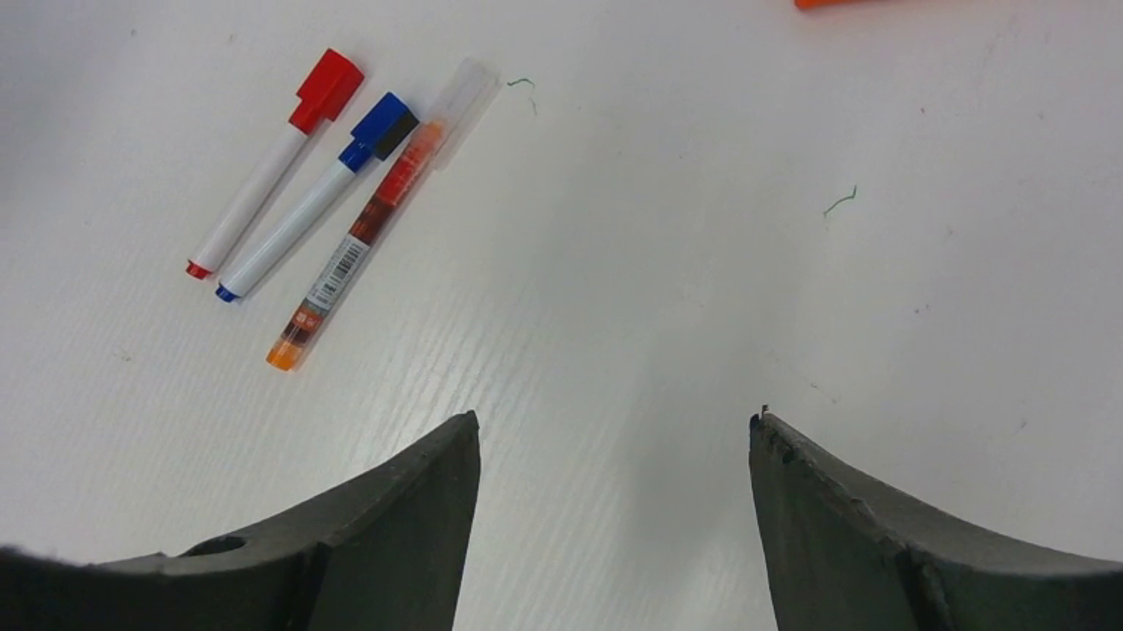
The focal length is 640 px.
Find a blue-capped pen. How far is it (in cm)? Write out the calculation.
Location: (386, 123)
Edges: (226, 301), (405, 105)
Size in the image = √((405 - 226)² + (301 - 105)²) = 265 px
True size ≈ 10.3 cm
Depth = focal length × true size / size in the image = 640 × 10.3 / 265 = 24.9 cm
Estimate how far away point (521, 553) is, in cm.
23.4
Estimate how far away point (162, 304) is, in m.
0.251
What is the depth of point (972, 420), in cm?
23.1
